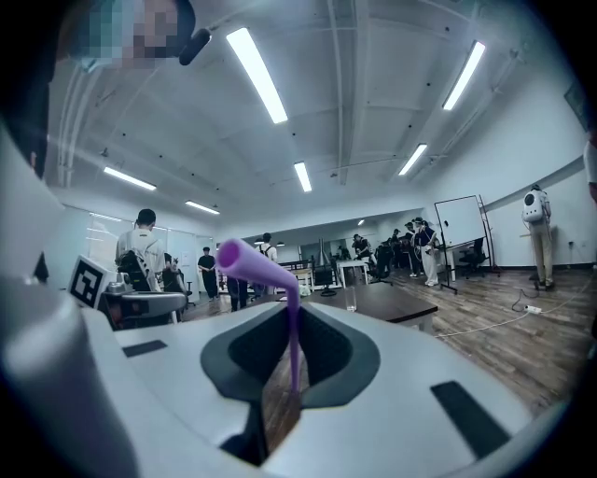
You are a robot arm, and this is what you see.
Q1. camera to the table @ (397, 302) distance pls
A1. 0.72 m

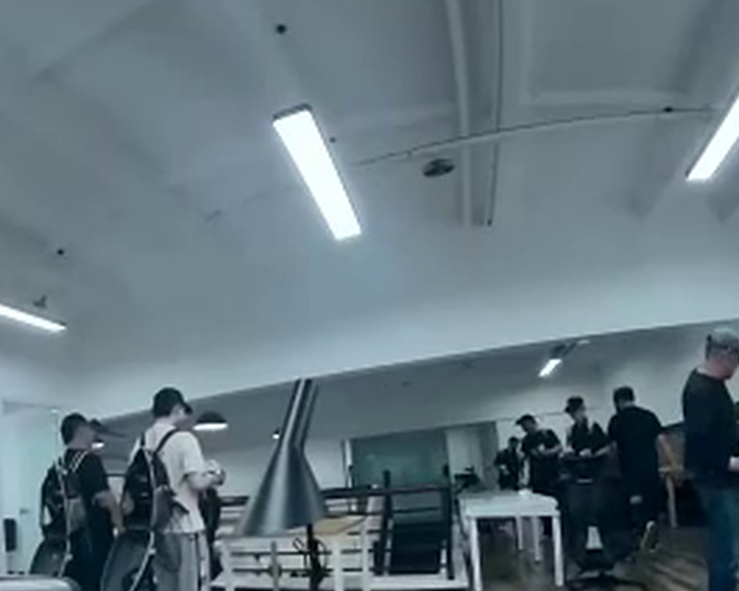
Q2. camera to the spot at pixel (430, 586) distance pls
A2. 2.92 m

